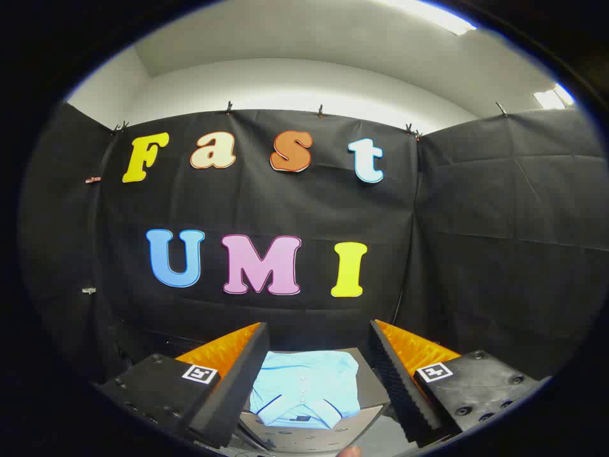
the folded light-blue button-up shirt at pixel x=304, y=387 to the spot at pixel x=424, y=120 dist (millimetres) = 1711
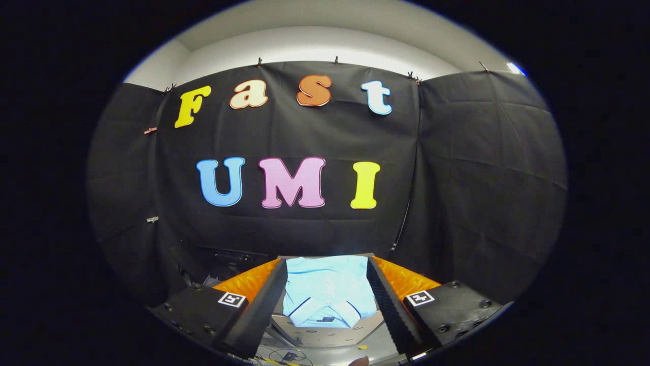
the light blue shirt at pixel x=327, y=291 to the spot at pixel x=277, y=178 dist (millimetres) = 674
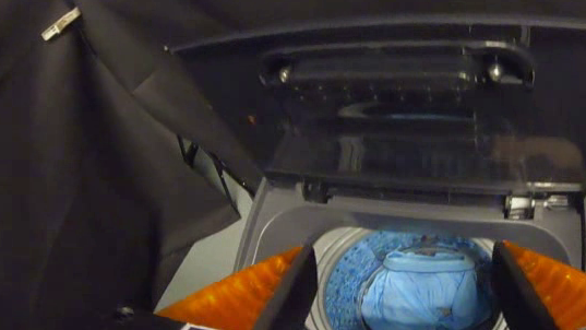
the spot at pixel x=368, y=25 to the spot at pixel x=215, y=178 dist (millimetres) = 1034
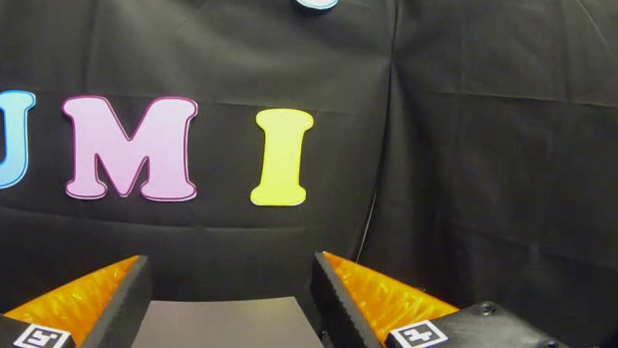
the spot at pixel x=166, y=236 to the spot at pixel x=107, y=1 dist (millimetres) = 749
